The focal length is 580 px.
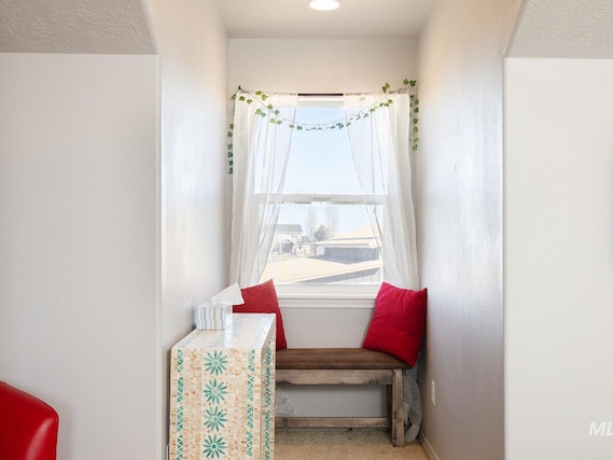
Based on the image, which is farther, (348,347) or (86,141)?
(348,347)

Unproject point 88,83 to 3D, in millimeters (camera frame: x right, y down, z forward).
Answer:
(-780, -526, 2090)

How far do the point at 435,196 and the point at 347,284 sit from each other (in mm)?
981

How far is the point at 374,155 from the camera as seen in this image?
12.5 feet

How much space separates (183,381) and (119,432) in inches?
10.9

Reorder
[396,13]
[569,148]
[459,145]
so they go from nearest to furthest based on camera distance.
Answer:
[569,148], [459,145], [396,13]

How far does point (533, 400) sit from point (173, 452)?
4.29ft

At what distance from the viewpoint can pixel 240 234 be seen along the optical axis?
380 cm

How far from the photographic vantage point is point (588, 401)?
197 cm

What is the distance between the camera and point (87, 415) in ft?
6.81

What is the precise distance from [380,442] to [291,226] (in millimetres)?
1499

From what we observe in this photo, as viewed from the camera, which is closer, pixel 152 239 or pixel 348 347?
pixel 152 239

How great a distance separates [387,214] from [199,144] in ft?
4.74

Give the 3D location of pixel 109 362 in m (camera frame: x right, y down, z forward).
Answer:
(-0.70, 0.47, 2.08)

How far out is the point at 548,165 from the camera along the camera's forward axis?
198 cm

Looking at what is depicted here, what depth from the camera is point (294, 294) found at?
3.90 meters

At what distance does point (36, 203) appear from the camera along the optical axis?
2.08 metres

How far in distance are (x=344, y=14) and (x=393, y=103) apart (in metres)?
0.68

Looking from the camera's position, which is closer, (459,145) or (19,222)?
(19,222)

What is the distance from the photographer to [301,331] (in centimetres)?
386

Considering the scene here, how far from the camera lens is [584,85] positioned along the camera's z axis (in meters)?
1.98

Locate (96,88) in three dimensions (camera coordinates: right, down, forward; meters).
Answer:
(-0.75, -0.51, 2.09)

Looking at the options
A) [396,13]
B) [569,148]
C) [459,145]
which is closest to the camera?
[569,148]
